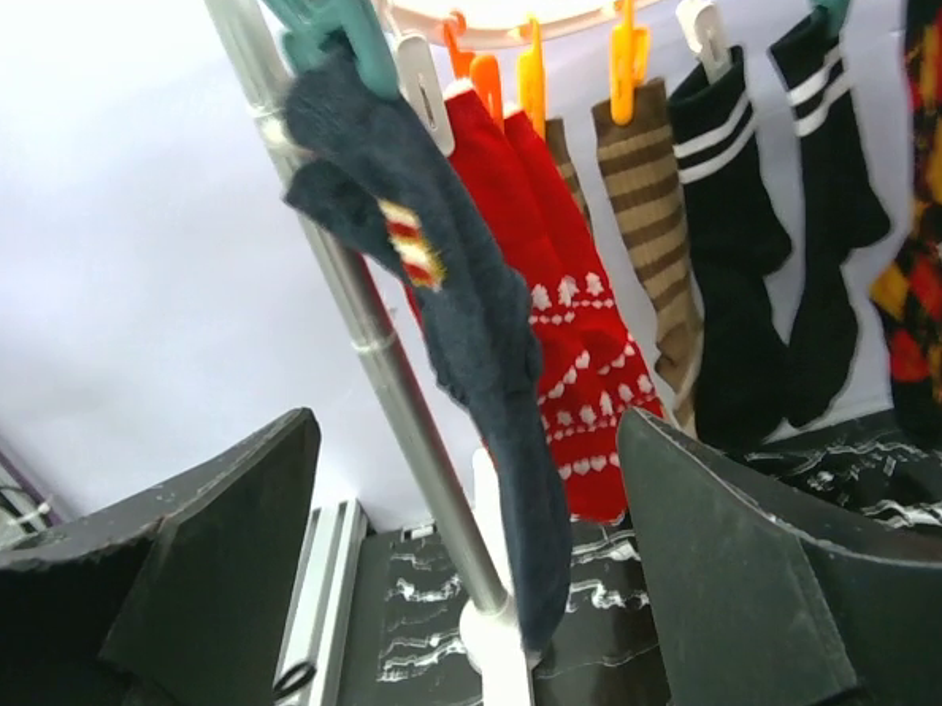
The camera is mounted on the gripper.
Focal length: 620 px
After a quarter turn clockwise of the image, which of the grey metal pole at (232, 5) or the brown-striped sock at (638, 161) lies closer to the right edge?
Answer: the grey metal pole
To move the brown-striped sock at (638, 161) closer to the middle of the picture, which way would it have to go, left or right?
Answer: left
If a scanner bar swept this photo starting at its right side, which would it pass over sooner, the brown-striped sock at (638, 161) or the grey metal pole at (232, 5)?
Answer: the brown-striped sock
